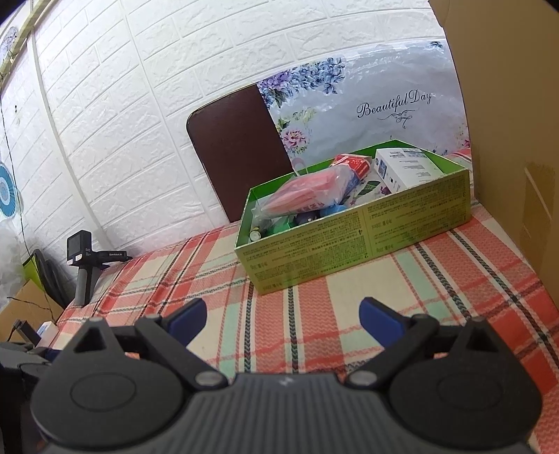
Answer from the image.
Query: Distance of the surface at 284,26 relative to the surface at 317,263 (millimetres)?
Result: 442 mm
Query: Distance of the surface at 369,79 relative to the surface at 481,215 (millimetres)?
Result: 315 mm
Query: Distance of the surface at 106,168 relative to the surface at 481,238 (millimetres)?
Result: 721 mm
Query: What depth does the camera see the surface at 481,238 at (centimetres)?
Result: 22.5 cm
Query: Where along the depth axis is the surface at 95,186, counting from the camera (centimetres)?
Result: 51.9 cm
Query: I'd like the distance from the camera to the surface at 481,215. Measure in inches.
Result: 9.9 in
